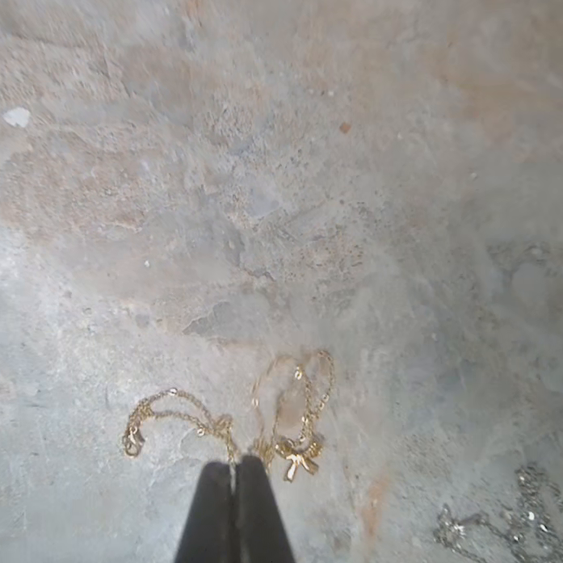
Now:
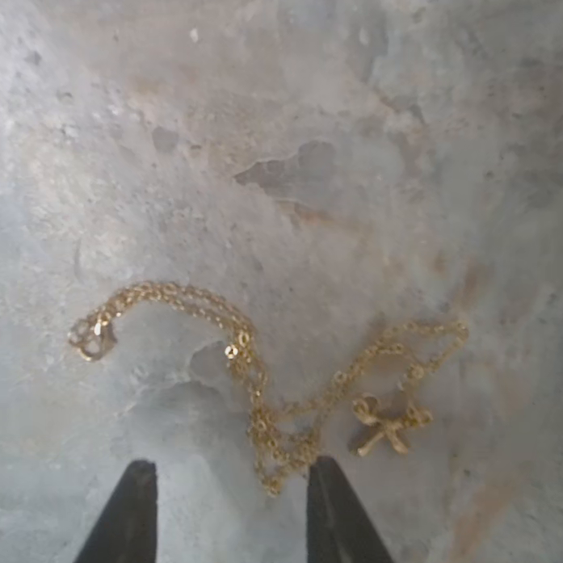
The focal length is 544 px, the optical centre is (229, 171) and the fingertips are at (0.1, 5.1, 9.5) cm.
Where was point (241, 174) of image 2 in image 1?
[185, 329]
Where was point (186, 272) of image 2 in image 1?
[168, 391]
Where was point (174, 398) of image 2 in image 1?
[176, 471]
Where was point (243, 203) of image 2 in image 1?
[190, 344]
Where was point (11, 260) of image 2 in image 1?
[71, 408]
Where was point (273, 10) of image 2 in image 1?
[183, 242]
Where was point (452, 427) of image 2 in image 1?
[339, 449]
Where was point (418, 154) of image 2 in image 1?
[275, 296]
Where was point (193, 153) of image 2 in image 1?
[158, 324]
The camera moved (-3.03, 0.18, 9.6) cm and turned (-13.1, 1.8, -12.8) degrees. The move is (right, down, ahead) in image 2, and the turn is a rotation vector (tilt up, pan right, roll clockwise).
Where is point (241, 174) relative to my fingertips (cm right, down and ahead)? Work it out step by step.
Match in image 1: (185, 329)
Lens distortion: small
Without the rotation = (185, 329) rotated by (13.1, -1.8, 12.8) degrees = (150, 187)
Parallax in x = 150 - 241 = -91 px
Pixels from centre = 150 - 229 = -79 px
Depth = (focal length * move right - pixels from centre * move ahead) / parallax = (544 * (-3.03) - (-79) * 9.6) / (-91) = (-1648.32 - (-758.4)) / (-91) = -889.92 / (-91) = 9.8 cm
Right of the camera = (x - centre x) * depth / focal length = (241 - 229) * 9.8 / 544 = 0.2 cm
Down from the camera = (y - centre y) * depth / focal length = (174 - 171) * 9.8 / 544 = 0.1 cm
From the fingertips = (right, down, depth) - fingertips = (0.2, 0.1, 9.8) - (0.1, 5.1, 9.5) = (0.1, -5.0, 0.3) cm
Between the fingers? no
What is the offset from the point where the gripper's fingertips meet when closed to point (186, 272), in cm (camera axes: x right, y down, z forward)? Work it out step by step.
Match in image 1: (168, 391)
Lens distortion: small, but non-square pixels can throw off triangulation
Estimated depth ~ 11.0 cm
Right of the camera ~ -0.8 cm
Down from the camera ~ 1.9 cm
From the fingertips = (right, down, depth) - fingertips = (-0.8, 1.9, 11.0) - (0.1, 5.1, 9.5) = (-0.9, -3.2, 1.5) cm
Between the fingers? no
